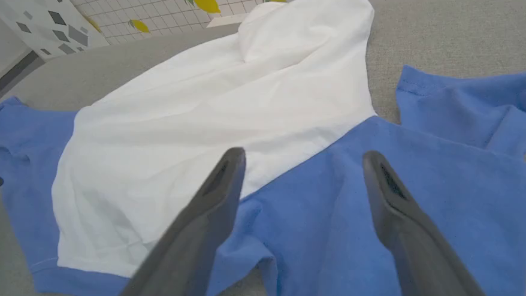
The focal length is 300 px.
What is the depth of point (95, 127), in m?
0.317
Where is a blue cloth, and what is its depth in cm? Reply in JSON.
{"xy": [459, 144], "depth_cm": 16.4}
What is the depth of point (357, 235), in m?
0.146
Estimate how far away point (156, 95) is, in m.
0.308
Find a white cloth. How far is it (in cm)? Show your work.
Position in the image: (262, 91)
Endpoints: (58, 223), (372, 17)
Apparent size = √((372 − 58)² + (223 − 17)²) = 376 px
True size ≈ 34.5 cm
Depth = focal length × true size ÷ apparent size = 300 × 34.5 ÷ 376 = 27.5 cm
